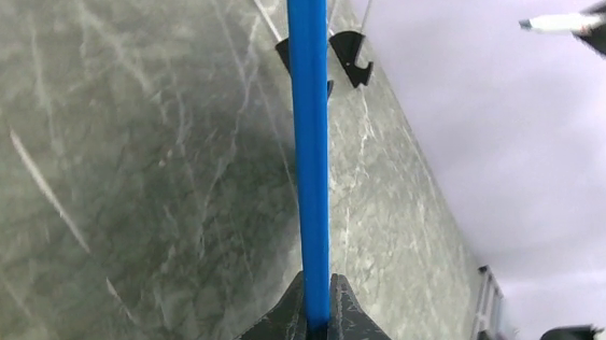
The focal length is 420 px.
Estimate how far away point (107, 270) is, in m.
0.202
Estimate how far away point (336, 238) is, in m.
0.388
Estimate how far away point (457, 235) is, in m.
0.732
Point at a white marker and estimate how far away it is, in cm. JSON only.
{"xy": [571, 23], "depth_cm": 26.3}
